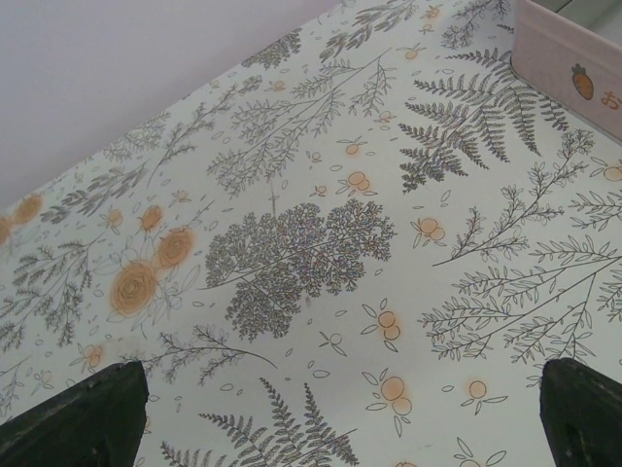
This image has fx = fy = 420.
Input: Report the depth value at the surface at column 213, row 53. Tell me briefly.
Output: Estimated at 36.7 cm.
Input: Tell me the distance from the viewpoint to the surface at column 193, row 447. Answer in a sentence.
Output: Its depth is about 24.6 cm.
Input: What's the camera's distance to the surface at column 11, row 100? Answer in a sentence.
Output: I'd estimate 33.6 cm.
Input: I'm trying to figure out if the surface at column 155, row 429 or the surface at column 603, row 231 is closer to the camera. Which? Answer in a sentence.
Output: It's the surface at column 603, row 231.
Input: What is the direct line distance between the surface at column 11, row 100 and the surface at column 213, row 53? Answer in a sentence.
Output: The distance is about 16.0 cm.
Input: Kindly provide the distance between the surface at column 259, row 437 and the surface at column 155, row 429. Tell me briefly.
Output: About 7.0 cm.
